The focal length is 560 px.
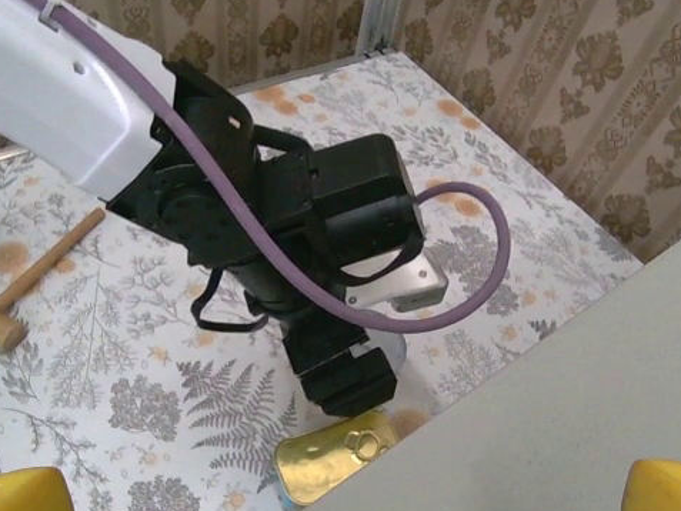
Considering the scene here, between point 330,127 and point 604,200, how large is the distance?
0.37 metres

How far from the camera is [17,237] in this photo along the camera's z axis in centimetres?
57.6

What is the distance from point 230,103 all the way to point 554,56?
551mm

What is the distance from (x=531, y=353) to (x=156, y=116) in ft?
0.63

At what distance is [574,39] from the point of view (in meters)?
0.68

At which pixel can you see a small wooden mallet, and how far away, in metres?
[16, 293], 0.523 metres

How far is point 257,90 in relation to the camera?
2.593ft

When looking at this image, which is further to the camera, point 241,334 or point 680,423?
point 241,334

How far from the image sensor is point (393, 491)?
0.13m

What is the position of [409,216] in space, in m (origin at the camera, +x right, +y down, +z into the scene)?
(0.038, -0.022, 0.313)

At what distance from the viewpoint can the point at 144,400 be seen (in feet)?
1.60

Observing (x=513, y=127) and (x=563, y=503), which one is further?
(x=513, y=127)

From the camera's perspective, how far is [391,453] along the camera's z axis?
5.27 inches

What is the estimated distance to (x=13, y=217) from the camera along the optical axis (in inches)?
23.25

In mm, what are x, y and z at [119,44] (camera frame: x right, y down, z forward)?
(-102, -97, 258)

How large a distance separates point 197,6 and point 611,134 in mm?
554

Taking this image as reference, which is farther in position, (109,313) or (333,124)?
(333,124)

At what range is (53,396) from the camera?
18.82 inches
